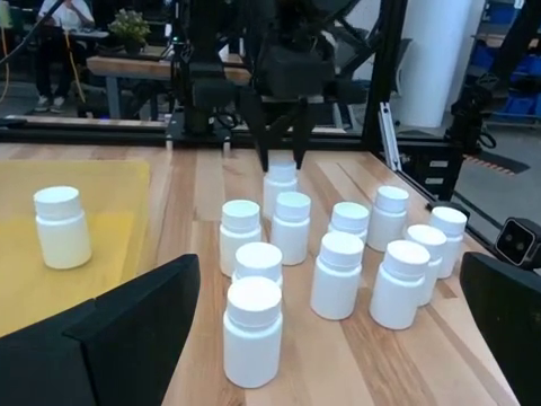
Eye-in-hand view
Looking through the camera, point x=330, y=85 is about 15.4 inches away.
The distance between the lens and point x=257, y=255 is 10.9 inches.
The range from the camera to point x=148, y=61 is 79.2 inches.
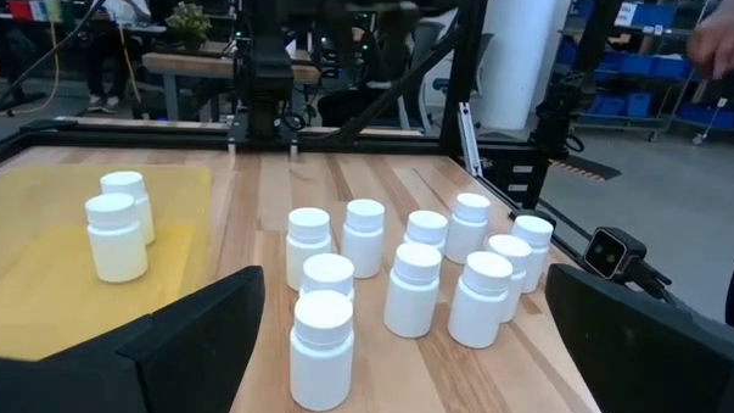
Looking through the camera, point x=7, y=299 is about 12.5 inches away.
The distance between the lens and point x=583, y=373 is 3.5 inches.
The range from the camera to point x=323, y=336 is 8.9 inches.
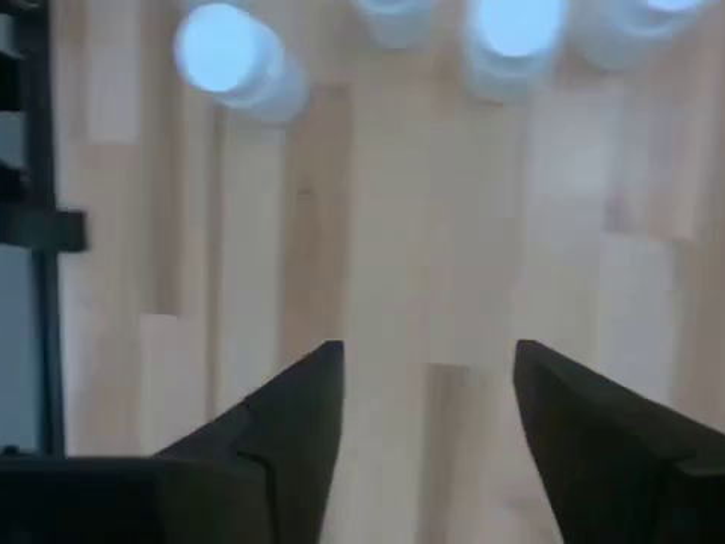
Looking through the camera, point x=345, y=132 is about 10.6 inches away.
The distance between the lens and point x=428, y=277 is 10.7 inches.
The range from the camera to point x=222, y=396 is 12.0 inches.
